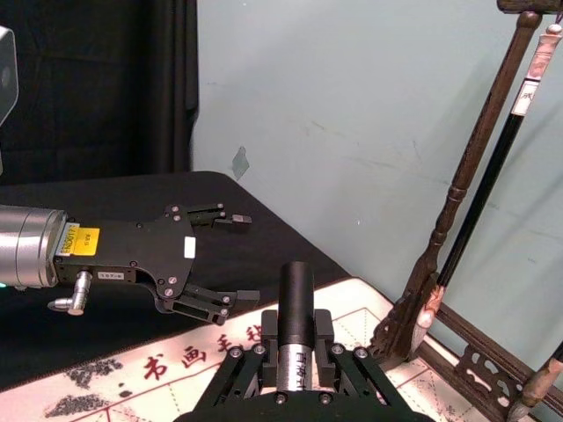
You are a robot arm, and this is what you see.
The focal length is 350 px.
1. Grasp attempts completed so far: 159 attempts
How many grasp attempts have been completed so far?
So far, 159 grasp attempts have been completed.
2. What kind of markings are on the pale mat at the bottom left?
The mat has red Chinese characters and dark grey ink-like patches.
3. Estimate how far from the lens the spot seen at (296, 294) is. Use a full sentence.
The camera sees the spot seen at (296, 294) at a depth of 0.164 metres.
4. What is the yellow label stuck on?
The yellow label is on the black robotic gripper at the left.
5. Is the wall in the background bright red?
No, the wall is a pale blue-grey.
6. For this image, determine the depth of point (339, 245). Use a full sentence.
Measured from the camera, point (339, 245) is 0.514 metres away.
